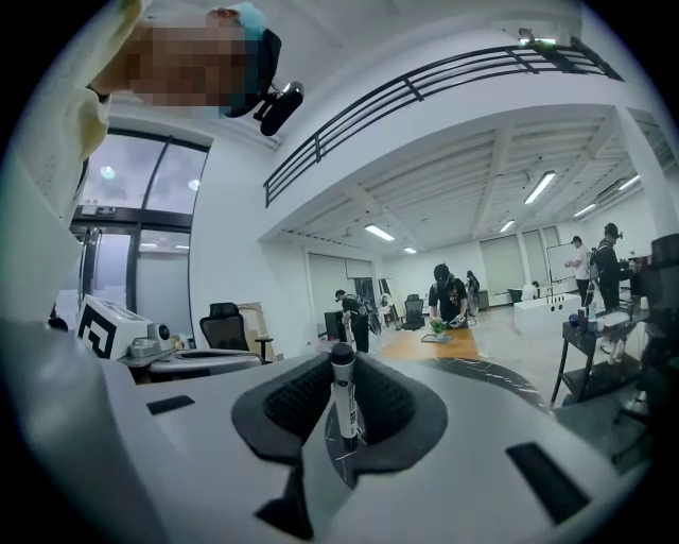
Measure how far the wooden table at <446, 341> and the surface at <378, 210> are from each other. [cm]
approx 235 centimetres
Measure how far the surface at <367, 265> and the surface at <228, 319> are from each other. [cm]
approx 581 centimetres
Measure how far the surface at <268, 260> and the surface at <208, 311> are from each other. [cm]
approx 155 centimetres
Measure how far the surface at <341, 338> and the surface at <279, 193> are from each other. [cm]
approx 352 centimetres
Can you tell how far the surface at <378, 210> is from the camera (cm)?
The surface at <378, 210> sits about 280 centimetres away.
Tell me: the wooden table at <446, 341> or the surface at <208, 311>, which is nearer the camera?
The wooden table at <446, 341> is closest.
